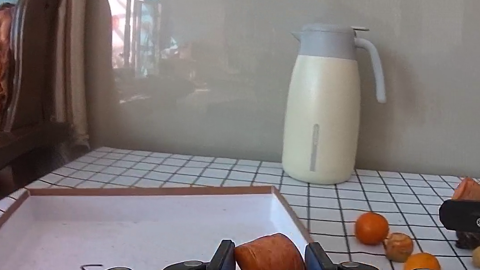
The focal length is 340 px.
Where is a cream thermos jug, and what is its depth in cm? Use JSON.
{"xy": [322, 119], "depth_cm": 53.9}
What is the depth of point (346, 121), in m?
0.550
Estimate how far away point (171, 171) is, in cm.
59.5
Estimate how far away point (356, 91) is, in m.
0.551
